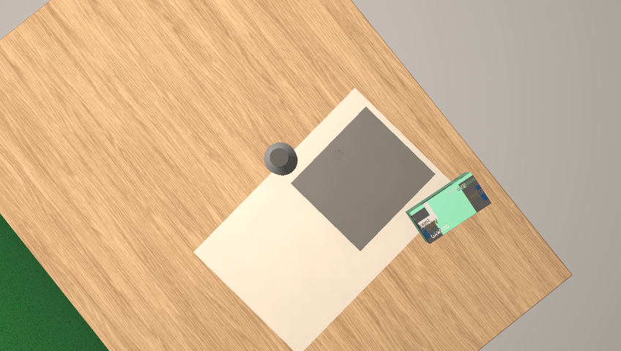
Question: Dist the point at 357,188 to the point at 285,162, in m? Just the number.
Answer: 0.17

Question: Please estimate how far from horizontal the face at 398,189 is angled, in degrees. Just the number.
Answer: 0

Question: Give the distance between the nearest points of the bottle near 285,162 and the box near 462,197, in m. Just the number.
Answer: 0.21

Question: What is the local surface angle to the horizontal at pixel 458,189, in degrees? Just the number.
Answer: 0

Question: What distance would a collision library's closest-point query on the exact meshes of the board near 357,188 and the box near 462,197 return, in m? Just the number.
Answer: 0.01

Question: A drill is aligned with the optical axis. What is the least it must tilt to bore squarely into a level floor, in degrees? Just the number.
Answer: 1

